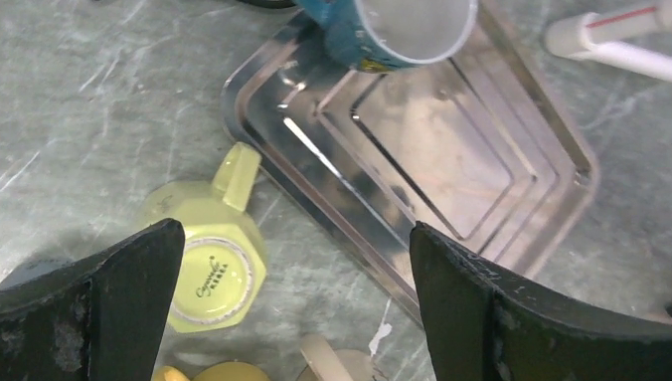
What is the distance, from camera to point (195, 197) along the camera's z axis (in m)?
0.248

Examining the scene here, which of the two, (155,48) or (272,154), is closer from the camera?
(155,48)

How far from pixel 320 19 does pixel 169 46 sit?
11.2cm

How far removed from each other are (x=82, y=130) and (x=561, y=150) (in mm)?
448

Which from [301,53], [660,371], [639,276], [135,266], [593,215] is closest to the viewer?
[660,371]

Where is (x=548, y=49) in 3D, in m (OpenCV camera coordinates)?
(0.209, -0.140, 0.430)

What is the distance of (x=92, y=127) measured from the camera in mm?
287

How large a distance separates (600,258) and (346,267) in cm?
32.1

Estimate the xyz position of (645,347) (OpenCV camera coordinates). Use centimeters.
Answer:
(3.3, 1.7, 4.7)

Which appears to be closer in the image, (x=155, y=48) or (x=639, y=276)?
(x=155, y=48)

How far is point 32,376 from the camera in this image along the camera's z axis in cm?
6.8

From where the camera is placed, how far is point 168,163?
12.20 inches

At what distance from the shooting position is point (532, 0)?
424 mm

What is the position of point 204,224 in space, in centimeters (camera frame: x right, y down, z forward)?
(-6.9, 1.8, 22.1)

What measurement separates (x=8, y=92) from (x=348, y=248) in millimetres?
271

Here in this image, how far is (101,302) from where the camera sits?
0.295 ft

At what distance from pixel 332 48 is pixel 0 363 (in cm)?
29.6

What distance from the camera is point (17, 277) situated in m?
0.277

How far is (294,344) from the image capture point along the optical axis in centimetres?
36.8

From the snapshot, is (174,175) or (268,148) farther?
(268,148)

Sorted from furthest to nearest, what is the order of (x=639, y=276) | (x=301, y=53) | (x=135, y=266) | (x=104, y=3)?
(x=639, y=276)
(x=301, y=53)
(x=104, y=3)
(x=135, y=266)

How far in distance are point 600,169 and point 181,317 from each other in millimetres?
471

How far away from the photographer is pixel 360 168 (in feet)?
1.218
